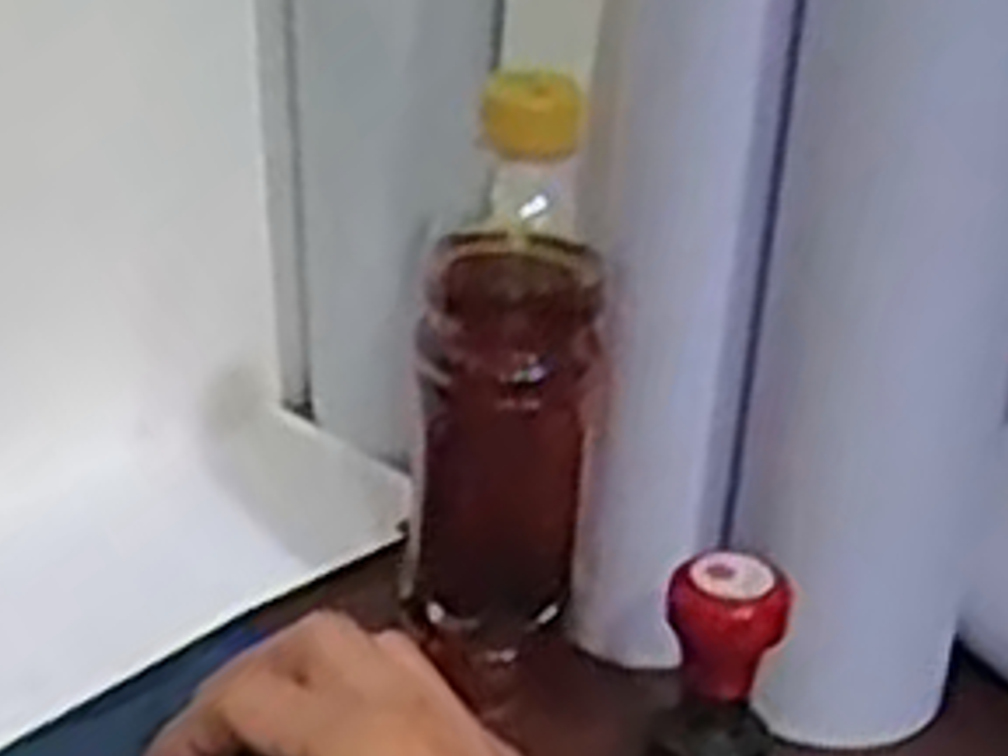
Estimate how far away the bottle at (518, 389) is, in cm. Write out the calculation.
Endpoints: (522, 67), (481, 711)
Physical size ~ 19.7 cm
Size in the image = sqrt((522 - 481)**2 + (711 - 67)**2) = 645 px
Focal length ~ 2190 px
Depth = focal length * physical size / size in the image = 2190 * 19.7 / 645 = 66.9 cm
